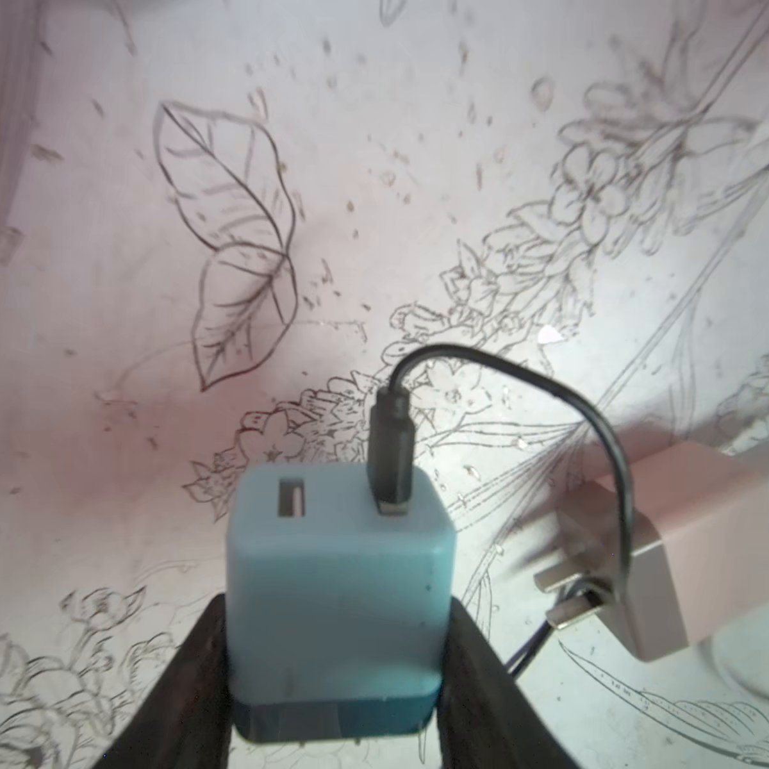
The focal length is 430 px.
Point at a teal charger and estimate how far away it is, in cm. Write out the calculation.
Position in the image: (339, 575)
Endpoints: (225, 602), (450, 602)
Size in pixels = 450 − 225 = 225 px
Real size ≈ 3.8 cm
Depth = focal length × real size / size in pixels = 430 × 3.8 / 225 = 7.3 cm
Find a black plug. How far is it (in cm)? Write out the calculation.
Position in the image: (389, 441)
Endpoints: (387, 514), (394, 389)
Size in pixels = √((394 − 387)² + (514 − 389)²) = 125 px
Real size ≈ 2.0 cm
Depth = focal length × real size / size in pixels = 430 × 2.0 / 125 = 6.9 cm
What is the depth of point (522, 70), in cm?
10.6
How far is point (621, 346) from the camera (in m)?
0.124
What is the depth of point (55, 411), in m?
0.116
